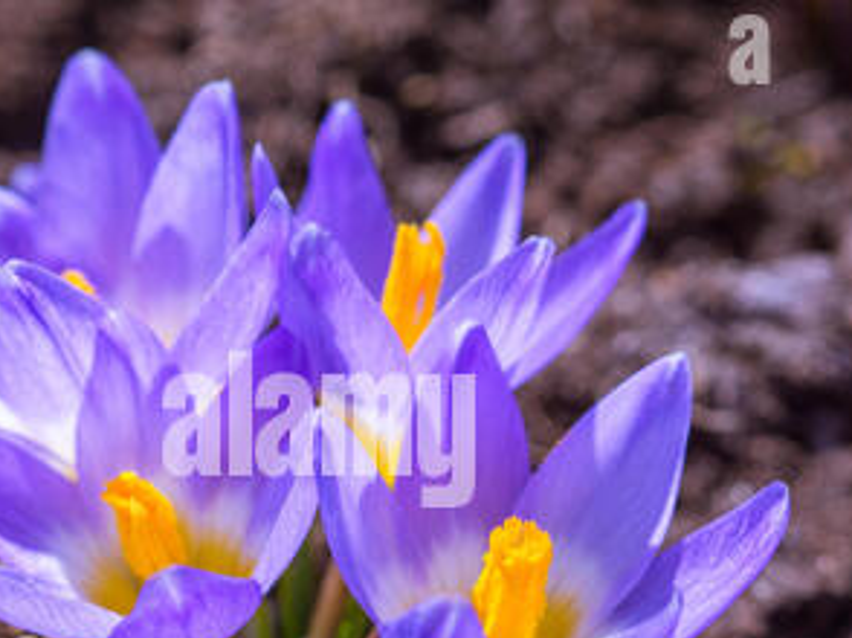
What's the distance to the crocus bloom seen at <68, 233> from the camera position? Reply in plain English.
The camera is separated from the crocus bloom seen at <68, 233> by 23.8 cm.
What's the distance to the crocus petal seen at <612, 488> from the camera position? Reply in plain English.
The camera is separated from the crocus petal seen at <612, 488> by 21.3 cm.
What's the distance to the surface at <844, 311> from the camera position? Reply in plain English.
The camera is separated from the surface at <844, 311> by 31.4 cm.
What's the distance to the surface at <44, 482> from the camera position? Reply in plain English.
The camera is separated from the surface at <44, 482> by 21.4 cm.
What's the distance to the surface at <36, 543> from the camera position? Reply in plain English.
The camera is separated from the surface at <36, 543> by 21.4 cm.
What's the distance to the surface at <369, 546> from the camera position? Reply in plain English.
The camera is separated from the surface at <369, 546> by 20.3 cm.
